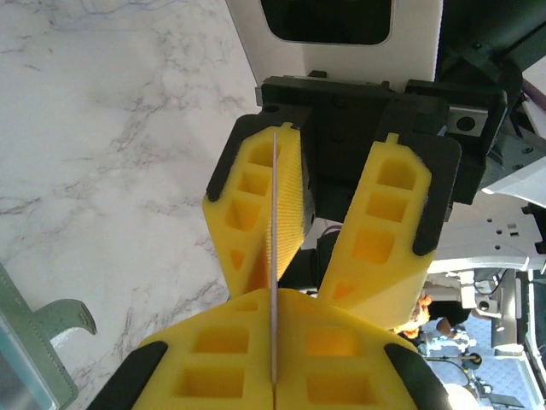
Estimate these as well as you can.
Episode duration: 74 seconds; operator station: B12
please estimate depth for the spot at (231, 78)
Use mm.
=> 512 mm.
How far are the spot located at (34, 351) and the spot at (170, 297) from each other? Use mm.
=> 125 mm.
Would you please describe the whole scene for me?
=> Yellow gripper fingers with black parts are seen close up over a pale, marble-patterned surface, with a thin, straight edge visible between them. A greenish item with a curved tab is partly in view at the left. Black and white machinery fills the upper right, and a cluttered area with a blue floor can be seen at the lower right.
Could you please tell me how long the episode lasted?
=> 74 seconds
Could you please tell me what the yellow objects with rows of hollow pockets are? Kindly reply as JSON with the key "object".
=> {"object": "gripper fingers"}
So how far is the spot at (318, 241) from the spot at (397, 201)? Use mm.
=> 400 mm.
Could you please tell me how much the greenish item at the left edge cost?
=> Sorry, I can't tell its price.
